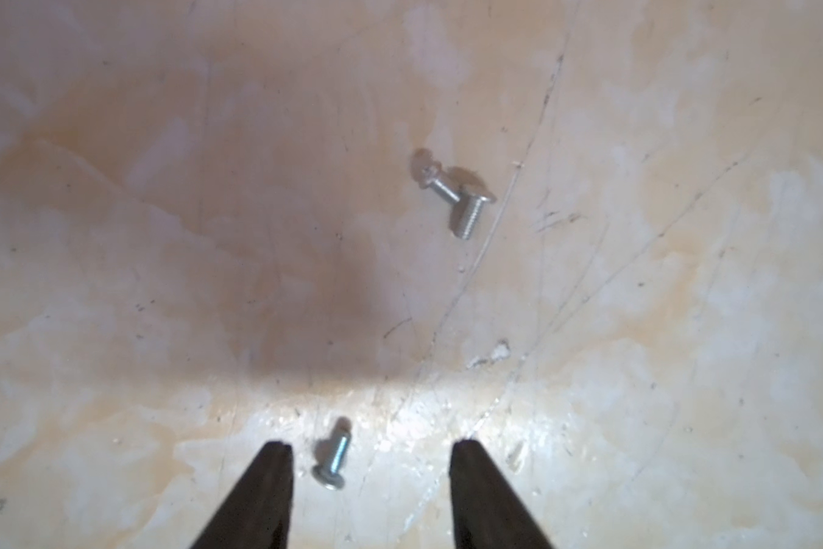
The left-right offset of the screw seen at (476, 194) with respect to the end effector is 3 centimeters to the right.
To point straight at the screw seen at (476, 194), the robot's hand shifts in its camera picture up.
